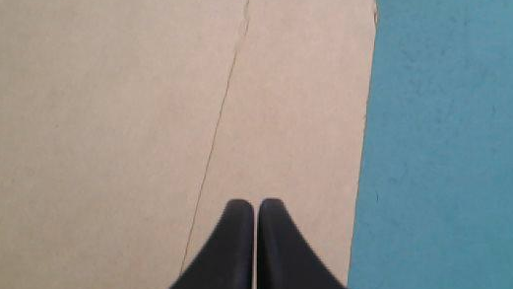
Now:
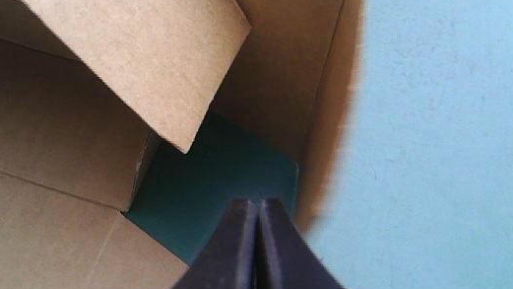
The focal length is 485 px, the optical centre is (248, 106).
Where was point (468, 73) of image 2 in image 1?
[479, 80]
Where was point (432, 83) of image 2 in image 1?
[441, 91]
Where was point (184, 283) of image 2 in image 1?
on the gripper
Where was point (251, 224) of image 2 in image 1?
on the gripper
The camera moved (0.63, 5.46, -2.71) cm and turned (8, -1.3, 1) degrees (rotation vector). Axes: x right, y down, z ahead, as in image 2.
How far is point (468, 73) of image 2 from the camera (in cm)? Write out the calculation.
Match in image 1: (479, 80)
Lens distortion: small
With the camera's turn undone = (479, 80) rotated by (-8, 1.3, -1) degrees = (493, 144)
Parallax in y = 144 - 73 = 71 px
Pixels from centre = 144 - 106 = 38 px
Depth = (focal length * move down - pixels from centre * move ahead) / parallax = (485 * 5.46 - 38 * (-2.71)) / 71 = (2648.1 - (-102.98)) / 71 = 2751.08 / 71 = 38.7 cm
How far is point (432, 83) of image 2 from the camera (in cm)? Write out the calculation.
Match in image 1: (441, 91)
Lens distortion: small
With the camera's turn undone = (441, 91) rotated by (-8, 1.3, -1) degrees = (455, 156)
Parallax in y = 156 - 83 = 73 px
Pixels from centre = 156 - 106 = 50 px
Depth = (focal length * move down - pixels from centre * move ahead) / parallax = (485 * 5.46 - 50 * (-2.71)) / 73 = (2648.1 - (-135.5)) / 73 = 2783.6 / 73 = 38.1 cm
